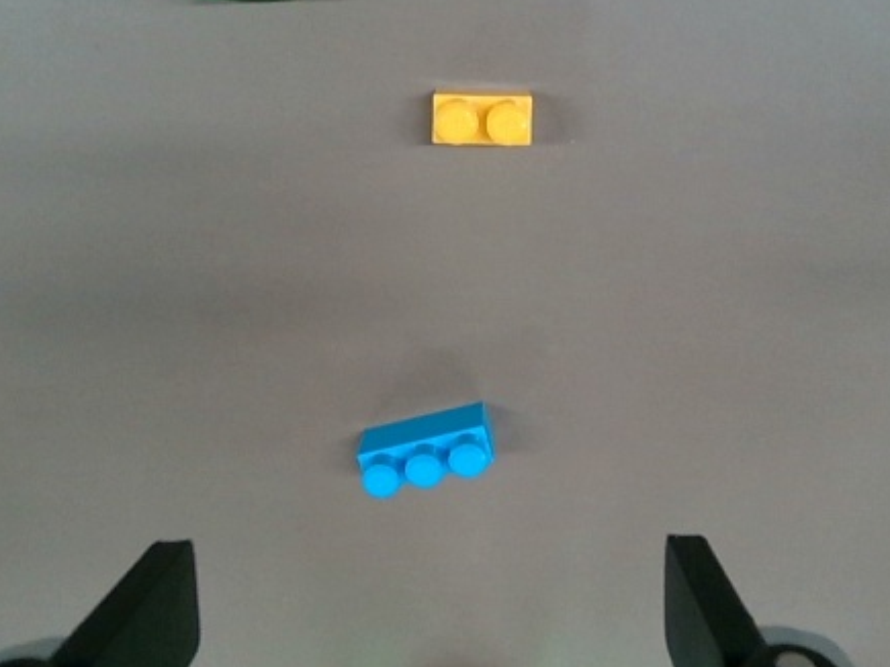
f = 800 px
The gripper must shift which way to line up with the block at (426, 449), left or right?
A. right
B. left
B. left
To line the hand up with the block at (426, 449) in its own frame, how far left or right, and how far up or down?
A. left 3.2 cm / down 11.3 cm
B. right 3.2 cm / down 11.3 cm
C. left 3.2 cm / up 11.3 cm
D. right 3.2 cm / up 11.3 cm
A. left 3.2 cm / down 11.3 cm
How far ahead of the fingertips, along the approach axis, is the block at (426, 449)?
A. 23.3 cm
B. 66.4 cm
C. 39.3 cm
C. 39.3 cm
